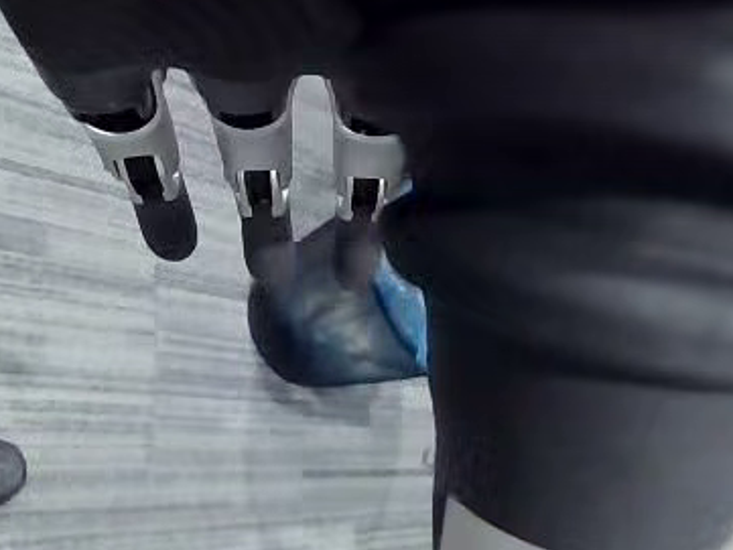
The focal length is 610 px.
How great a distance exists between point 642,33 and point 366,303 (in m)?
0.585

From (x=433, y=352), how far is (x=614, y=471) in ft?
0.089

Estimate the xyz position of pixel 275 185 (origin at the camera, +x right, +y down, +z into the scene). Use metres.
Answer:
(-0.024, -0.023, 0.168)

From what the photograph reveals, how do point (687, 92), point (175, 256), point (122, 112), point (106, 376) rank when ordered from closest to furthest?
point (687, 92) < point (122, 112) < point (175, 256) < point (106, 376)

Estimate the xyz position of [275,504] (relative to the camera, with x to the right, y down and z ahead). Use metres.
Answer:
(-0.107, 0.266, 0.684)

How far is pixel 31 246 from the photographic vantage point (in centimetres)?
59.4

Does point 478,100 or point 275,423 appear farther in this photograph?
point 275,423

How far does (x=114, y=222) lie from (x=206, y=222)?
100mm

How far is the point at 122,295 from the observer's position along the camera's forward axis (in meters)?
0.634

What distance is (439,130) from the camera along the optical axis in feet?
0.230

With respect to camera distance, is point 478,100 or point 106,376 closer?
point 478,100

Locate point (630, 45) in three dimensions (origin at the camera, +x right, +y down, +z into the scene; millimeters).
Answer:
(24, -21, 58)

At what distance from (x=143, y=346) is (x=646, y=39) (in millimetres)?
639

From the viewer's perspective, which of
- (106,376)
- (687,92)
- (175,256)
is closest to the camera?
(687,92)

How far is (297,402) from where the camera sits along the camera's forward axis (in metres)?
0.732

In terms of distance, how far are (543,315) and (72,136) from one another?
66.6 centimetres

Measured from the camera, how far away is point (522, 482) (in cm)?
7.3

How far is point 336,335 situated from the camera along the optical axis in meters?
0.672

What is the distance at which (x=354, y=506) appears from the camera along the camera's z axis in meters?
0.751

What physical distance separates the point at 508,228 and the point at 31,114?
0.665m

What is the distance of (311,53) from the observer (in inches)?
3.24

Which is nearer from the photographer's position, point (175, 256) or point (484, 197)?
point (484, 197)

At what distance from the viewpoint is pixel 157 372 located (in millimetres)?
638
